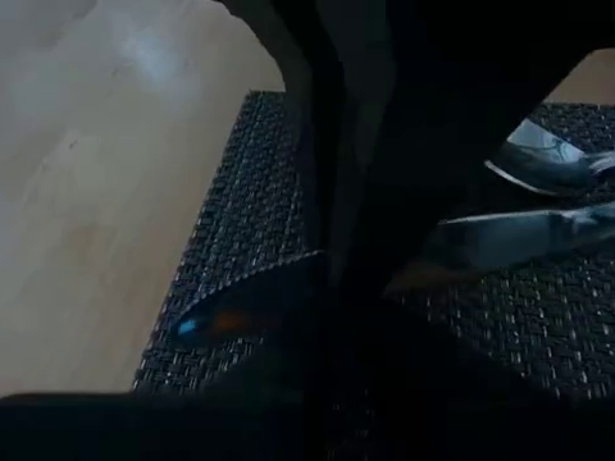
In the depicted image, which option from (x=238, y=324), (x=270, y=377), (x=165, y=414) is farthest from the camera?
(x=238, y=324)

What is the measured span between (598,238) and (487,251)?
36 millimetres

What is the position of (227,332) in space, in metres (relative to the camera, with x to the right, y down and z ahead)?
(-0.022, 0.027, 0.111)

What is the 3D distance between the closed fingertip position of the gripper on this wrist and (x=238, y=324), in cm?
2.9

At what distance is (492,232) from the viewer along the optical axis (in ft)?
0.403

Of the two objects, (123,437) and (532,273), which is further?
(532,273)

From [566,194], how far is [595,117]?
41 mm

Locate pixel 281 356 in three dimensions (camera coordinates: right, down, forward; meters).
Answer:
(-0.004, 0.021, 0.068)

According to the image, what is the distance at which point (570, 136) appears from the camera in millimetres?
146

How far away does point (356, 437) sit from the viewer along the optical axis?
0.313 feet

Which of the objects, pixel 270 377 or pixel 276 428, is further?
pixel 270 377

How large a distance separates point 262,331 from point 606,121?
0.466 ft

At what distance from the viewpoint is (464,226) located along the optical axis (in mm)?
122

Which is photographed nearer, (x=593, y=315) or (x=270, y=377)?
(x=270, y=377)

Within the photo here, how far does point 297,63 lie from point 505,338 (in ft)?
0.285

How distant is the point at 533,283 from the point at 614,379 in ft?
0.098

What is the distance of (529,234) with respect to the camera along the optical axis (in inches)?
4.89

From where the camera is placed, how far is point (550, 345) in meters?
0.109

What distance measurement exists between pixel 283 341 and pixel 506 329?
0.227 feet

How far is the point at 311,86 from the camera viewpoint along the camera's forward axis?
0.256 ft

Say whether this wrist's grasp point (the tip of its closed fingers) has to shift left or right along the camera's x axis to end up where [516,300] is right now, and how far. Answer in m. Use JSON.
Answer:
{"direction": "right", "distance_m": 0.049}

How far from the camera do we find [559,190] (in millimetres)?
133

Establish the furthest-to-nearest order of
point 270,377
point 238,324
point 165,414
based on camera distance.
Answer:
1. point 238,324
2. point 270,377
3. point 165,414

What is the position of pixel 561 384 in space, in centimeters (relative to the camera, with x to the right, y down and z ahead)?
(6.3, 3.9, 10.2)

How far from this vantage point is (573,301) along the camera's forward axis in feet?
0.380

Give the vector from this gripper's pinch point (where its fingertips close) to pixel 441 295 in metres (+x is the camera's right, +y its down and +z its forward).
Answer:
(0.028, -0.002, 0.007)
